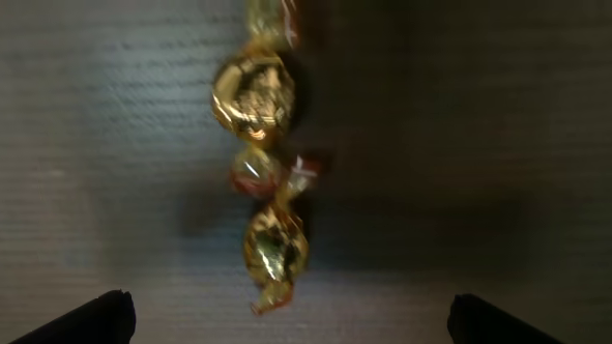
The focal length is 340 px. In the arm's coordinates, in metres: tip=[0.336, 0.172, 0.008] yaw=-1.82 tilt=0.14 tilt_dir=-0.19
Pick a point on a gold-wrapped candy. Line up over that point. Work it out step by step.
Gold-wrapped candy: pixel (254, 84)
Going straight down, the gripper lands at: (296, 276)
Error right in the picture ≈ -0.013 m
Error up in the picture ≈ 0.059 m
Picture right, in the arm's axes = (cos(yaw), sin(yaw)) = (cos(-1.82), sin(-1.82)) = (-0.247, -0.969)
Picture up, in the arm's axes = (-sin(yaw), cos(yaw)) = (0.969, -0.247)
Move = error right × picture right + error up × picture up = -0.013 × (-0.247, -0.969) + 0.059 × (0.969, -0.247) = (0.060, -0.002) m
New position = tip + move = (0.336, 0.172) + (0.060, -0.002) = (0.396, 0.170) m
Distance to move = √(0.060² + (-0.002)²) = 0.060 m
Already lined up (within 0.02 m)? 0.060 ≥ 0.02, so no
